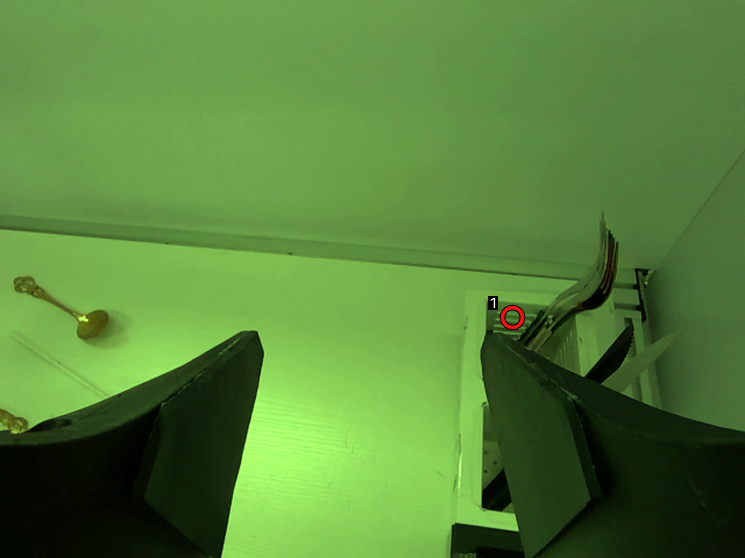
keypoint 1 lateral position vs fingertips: Right by 0.13 meters
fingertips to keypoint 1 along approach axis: 0.16 meters
